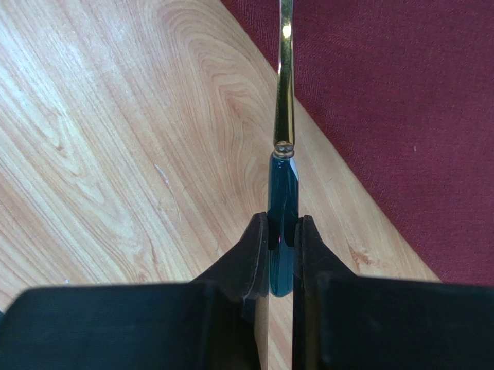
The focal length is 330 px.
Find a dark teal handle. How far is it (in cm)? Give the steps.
Position in the image: (282, 181)
Edges: (268, 225), (295, 225)
Span in pixels = 295 - 268 = 27 px
True span ≈ 1.0 cm
Depth = focal length * true span / span in pixels = 330 * 1.0 / 27 = 12.2 cm
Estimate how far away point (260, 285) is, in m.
0.073
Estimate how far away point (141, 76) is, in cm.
17.1
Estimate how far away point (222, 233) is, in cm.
20.6
